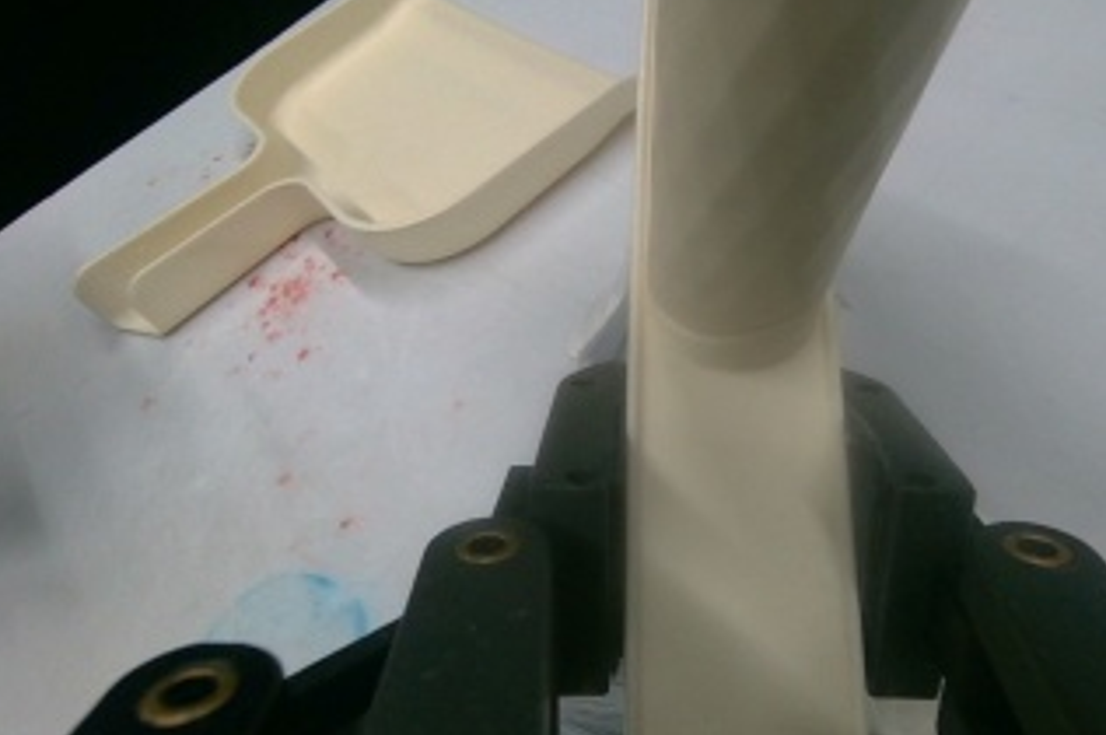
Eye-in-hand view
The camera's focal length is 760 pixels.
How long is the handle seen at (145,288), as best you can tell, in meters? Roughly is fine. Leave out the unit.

0.08

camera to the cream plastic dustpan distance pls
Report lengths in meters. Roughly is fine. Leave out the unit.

0.29

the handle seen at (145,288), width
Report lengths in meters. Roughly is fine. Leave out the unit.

0.03

